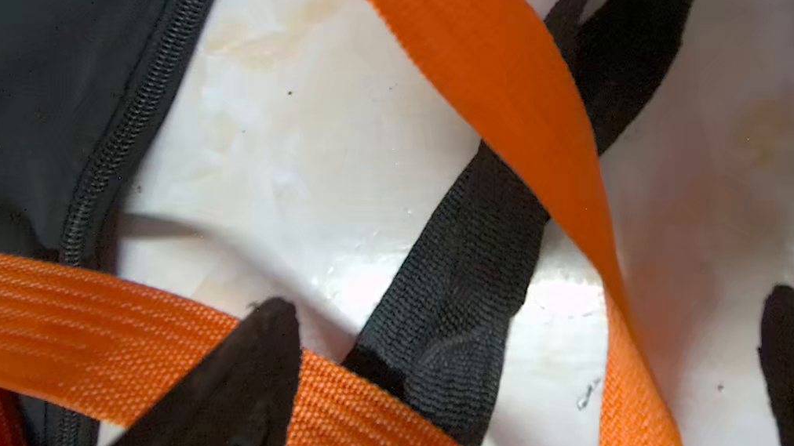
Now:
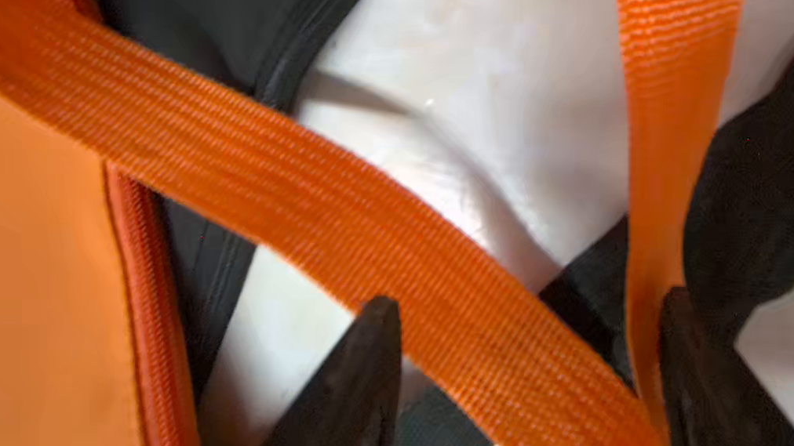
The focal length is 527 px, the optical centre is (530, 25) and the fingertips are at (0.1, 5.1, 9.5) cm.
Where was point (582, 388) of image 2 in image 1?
[373, 428]
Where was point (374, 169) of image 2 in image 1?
[154, 292]
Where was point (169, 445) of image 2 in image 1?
out of view
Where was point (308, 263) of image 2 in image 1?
[83, 399]
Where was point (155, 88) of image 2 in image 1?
out of view
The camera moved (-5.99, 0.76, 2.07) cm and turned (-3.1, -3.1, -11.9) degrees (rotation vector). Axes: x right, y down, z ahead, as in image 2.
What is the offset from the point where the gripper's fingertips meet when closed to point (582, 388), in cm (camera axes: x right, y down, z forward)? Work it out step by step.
In image 1: (373, 428)
Lens distortion: small
Without the rotation = (373, 428) rotated by (3.1, 3.1, 11.9) degrees = (336, 343)
Parallax in x = 336 - 582 = -246 px
Pixels from centre = 336 - 530 = -194 px
Depth = (focal length × move right - pixels from centre × move ahead) / parallax = (527 × (-5.99) - (-194) × 2.07) / (-246) = (-3156.73 - (-401.58)) / (-246) = -2755.15 / (-246) = 11.2 cm
Right of the camera ≈ 1.1 cm
Down from the camera ≈ 7.2 cm
From the fingertips = (right, down, depth) - fingertips = (1.1, 7.2, 11.2) - (0.1, 5.1, 9.5) = (1.0, 2.1, 1.7) cm
Between the fingers? no
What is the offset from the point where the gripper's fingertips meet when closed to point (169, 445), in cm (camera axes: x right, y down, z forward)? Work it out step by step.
In image 1: out of view, so can't triangulate
Depth by eye ≈ 13.7 cm
Right of the camera ≈ -9.4 cm
Down from the camera ≈ 10.2 cm
From the fingertips = (right, down, depth) - fingertips = (-9.4, 10.2, 13.7) - (0.1, 5.1, 9.5) = (-9.5, 5.1, 4.2) cm
Between the fingers? no
